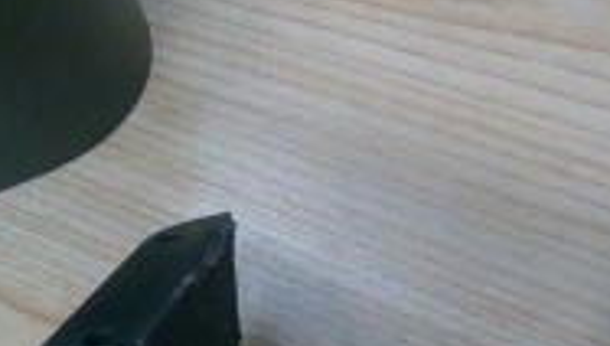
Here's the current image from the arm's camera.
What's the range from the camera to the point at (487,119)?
Roughly 12.5cm.
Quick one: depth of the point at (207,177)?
Roughly 12.4cm.
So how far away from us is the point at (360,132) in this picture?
Roughly 12.6cm.
